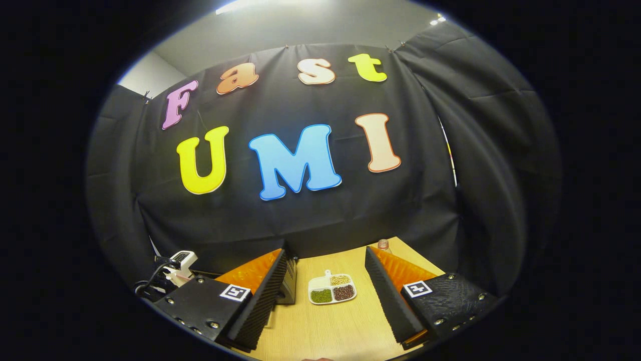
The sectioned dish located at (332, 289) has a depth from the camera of forty-three centimetres.
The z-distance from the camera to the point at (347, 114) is sixty-five centimetres.
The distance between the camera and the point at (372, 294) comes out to thirty-eight centimetres.
